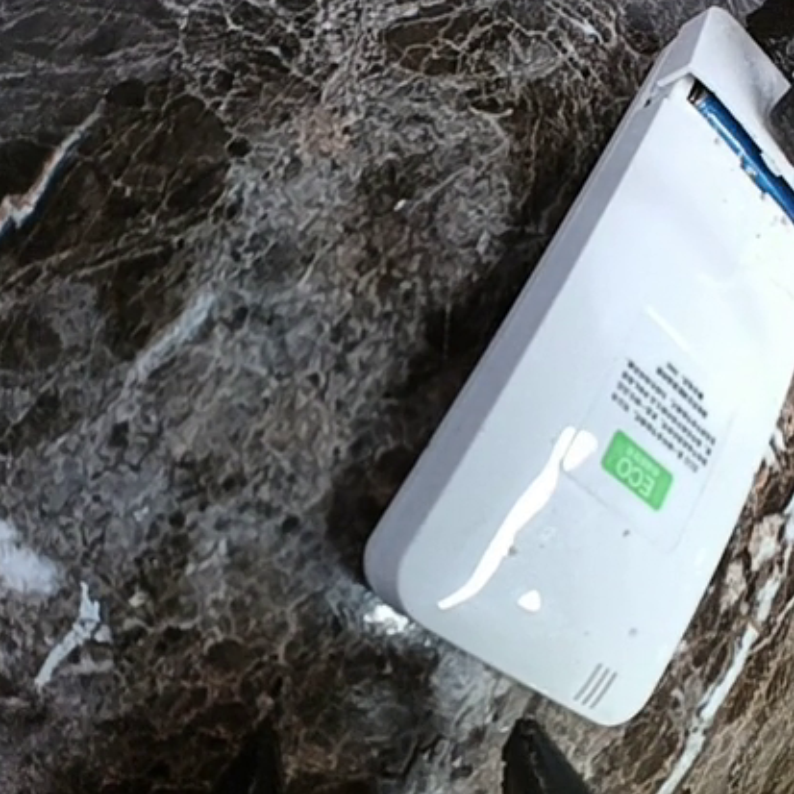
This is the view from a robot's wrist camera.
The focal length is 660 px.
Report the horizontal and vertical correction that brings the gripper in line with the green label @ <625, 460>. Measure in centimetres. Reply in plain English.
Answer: 3.5 cm to the right and 4.0 cm up in the tool frame.
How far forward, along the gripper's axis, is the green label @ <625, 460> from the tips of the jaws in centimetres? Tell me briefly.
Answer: About 2.3 cm along the axis.
